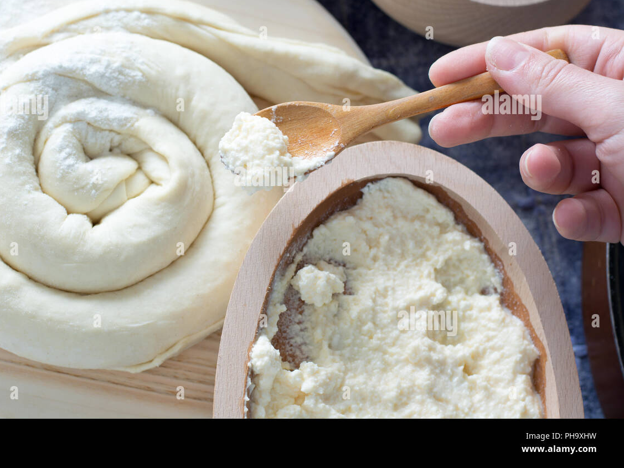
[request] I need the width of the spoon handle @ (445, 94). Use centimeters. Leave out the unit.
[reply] 0.8
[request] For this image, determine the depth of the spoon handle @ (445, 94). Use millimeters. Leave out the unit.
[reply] 327
